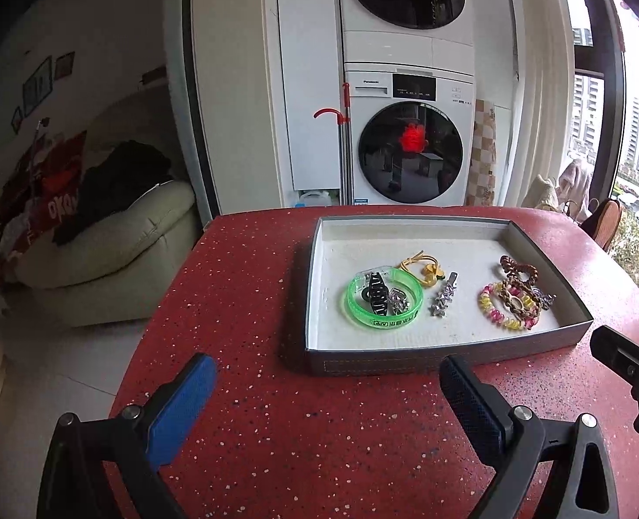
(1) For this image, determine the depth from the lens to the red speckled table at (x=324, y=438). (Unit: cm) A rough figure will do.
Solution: 16 centimetres
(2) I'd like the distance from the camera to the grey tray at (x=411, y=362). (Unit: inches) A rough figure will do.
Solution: 7 inches
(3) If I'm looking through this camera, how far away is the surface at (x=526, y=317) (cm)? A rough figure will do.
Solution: 20 centimetres
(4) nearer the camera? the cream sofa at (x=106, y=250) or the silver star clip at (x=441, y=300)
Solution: the silver star clip
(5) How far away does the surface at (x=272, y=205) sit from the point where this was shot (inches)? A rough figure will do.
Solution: 40 inches
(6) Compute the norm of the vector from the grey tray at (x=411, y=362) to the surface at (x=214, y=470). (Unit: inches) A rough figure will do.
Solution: 7 inches
